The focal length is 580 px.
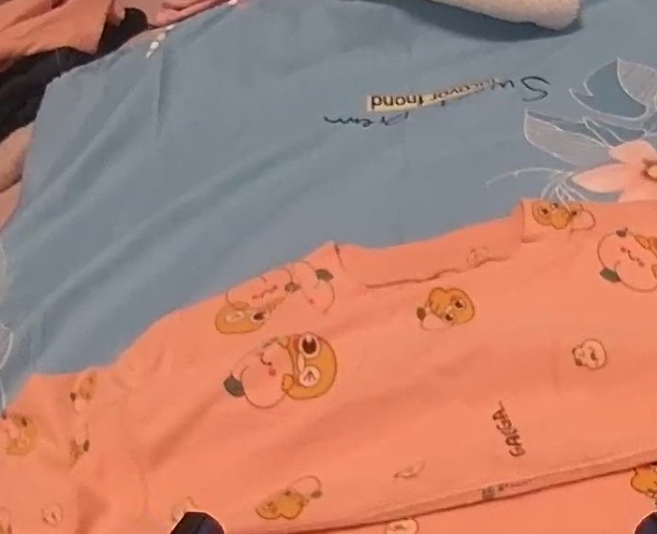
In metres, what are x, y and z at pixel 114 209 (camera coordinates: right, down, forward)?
(-0.193, -0.057, 0.495)

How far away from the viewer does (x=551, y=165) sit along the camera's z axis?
13.03 inches

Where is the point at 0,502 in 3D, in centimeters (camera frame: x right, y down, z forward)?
(-19.4, 12.1, 27.1)

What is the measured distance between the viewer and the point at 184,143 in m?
0.524

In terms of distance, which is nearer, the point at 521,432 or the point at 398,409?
the point at 521,432

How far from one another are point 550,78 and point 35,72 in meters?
0.608

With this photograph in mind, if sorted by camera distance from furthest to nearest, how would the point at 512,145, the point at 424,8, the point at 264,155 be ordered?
the point at 424,8
the point at 264,155
the point at 512,145

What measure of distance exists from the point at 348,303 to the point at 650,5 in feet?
1.348

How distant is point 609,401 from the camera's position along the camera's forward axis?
19.5 centimetres

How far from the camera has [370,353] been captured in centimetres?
24.5

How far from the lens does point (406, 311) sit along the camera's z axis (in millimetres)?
258

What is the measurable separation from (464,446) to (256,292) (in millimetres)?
157

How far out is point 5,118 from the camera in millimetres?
680

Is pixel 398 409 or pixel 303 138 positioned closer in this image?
pixel 398 409

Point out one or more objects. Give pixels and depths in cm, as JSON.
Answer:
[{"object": "orange garment", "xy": [531, 378], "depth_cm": 21.6}]

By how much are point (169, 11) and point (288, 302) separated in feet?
2.063

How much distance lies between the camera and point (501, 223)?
0.300 meters

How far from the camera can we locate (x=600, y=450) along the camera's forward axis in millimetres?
181
